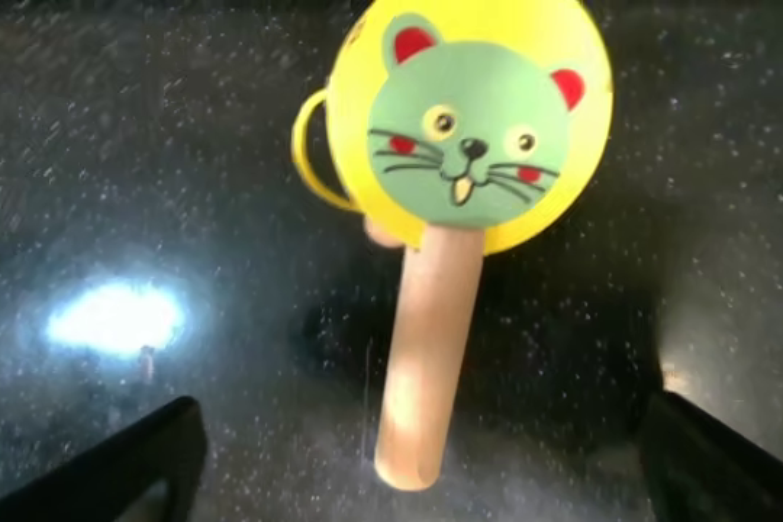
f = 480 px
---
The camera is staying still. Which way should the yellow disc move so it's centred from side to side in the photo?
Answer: Left.
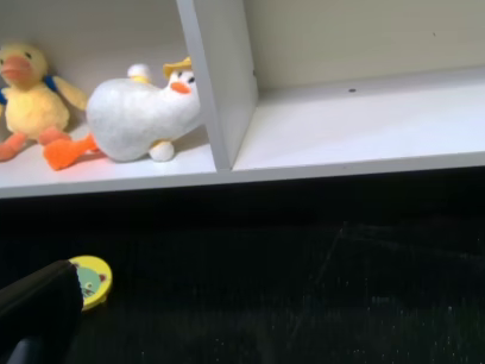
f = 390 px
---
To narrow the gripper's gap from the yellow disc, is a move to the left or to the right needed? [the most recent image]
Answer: Left.
